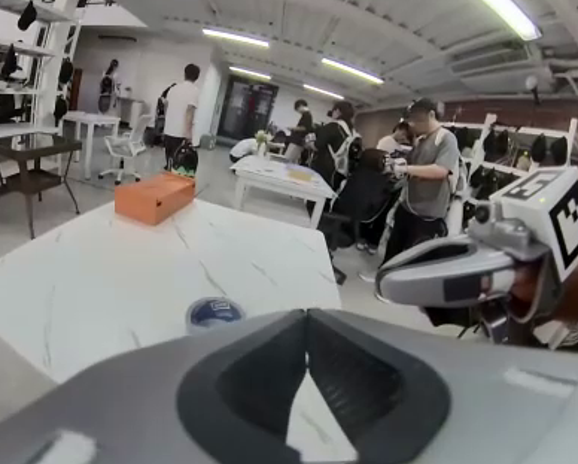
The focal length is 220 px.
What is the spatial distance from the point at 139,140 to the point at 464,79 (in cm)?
443.8

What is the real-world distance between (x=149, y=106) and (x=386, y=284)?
221.45 inches

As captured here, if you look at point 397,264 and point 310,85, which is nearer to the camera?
point 397,264

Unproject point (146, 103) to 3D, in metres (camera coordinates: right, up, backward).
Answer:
(-3.145, 2.692, -3.950)

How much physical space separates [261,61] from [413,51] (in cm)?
300.5

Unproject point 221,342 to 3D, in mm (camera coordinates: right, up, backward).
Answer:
(-24, -39, -76)

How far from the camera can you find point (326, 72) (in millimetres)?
4001

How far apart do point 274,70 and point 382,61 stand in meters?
2.190

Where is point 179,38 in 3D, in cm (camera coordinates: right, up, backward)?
(-234.9, 393.6, -339.2)

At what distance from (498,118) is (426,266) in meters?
2.896

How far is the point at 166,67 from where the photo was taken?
12.025 ft

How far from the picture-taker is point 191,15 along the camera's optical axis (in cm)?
286.1

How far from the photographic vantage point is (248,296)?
0.457 metres

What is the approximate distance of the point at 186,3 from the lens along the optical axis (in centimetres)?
241.0

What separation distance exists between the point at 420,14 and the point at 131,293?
131.69 inches

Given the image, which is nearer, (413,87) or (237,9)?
(237,9)

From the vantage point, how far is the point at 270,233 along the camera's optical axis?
0.741m

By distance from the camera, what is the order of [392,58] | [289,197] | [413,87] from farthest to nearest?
[413,87] > [392,58] > [289,197]

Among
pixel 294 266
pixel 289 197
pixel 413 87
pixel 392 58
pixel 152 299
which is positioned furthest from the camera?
pixel 413 87

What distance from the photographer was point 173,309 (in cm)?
36.8

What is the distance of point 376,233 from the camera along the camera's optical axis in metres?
2.707

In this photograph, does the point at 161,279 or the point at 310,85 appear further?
the point at 310,85

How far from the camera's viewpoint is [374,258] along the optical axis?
255.1 centimetres
